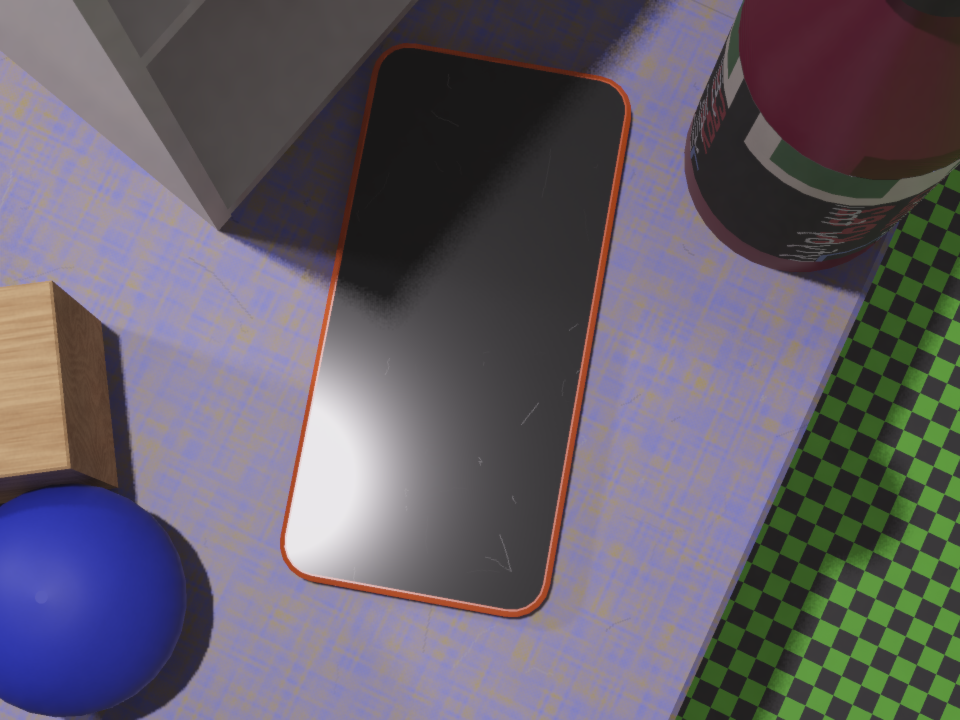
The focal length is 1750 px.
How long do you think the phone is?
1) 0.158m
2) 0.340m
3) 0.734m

1)

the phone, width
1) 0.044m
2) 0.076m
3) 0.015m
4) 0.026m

2)

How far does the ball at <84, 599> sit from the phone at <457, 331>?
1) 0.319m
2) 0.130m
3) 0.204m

2)

